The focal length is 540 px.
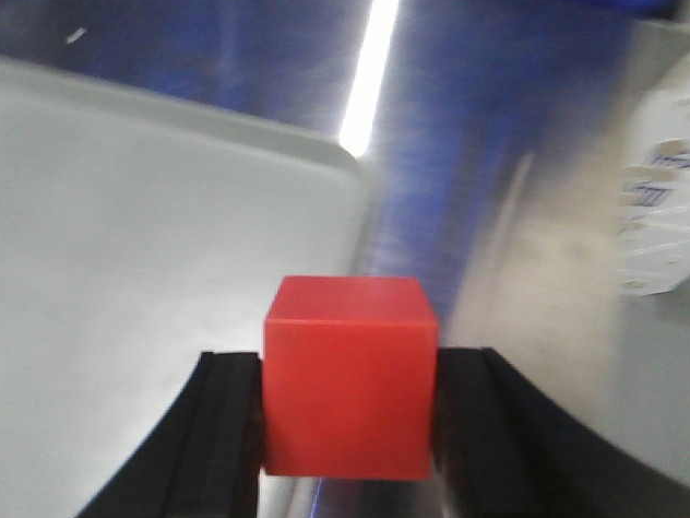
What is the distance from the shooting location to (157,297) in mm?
262

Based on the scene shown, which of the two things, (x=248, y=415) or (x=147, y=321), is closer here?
(x=248, y=415)

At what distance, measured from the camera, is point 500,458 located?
0.086m

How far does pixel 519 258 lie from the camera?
0.278 meters

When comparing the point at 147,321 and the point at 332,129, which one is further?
the point at 332,129

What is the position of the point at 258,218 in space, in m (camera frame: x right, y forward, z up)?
(-0.044, 0.275, 0.021)

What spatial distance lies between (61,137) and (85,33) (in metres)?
0.072

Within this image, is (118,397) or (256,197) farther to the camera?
(256,197)

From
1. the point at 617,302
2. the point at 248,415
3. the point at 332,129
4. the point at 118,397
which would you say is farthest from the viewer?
the point at 332,129

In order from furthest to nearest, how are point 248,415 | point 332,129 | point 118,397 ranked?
1. point 332,129
2. point 118,397
3. point 248,415

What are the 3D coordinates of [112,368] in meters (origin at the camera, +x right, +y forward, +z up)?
(-0.105, 0.251, -0.050)

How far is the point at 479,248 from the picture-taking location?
28.0 cm

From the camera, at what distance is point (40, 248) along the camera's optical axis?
267 millimetres

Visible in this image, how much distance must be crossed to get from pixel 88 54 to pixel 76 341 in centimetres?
16.6

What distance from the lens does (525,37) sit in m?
0.329

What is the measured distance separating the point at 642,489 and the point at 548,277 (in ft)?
0.710

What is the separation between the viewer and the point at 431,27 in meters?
0.328

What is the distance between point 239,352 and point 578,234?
225mm

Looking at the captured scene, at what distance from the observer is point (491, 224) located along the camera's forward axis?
0.284m

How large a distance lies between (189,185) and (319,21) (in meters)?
0.132

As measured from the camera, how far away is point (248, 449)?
0.298 ft

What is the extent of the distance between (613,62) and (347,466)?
30.9cm

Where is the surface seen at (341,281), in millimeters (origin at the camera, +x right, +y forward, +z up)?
(-1, 132, -5)
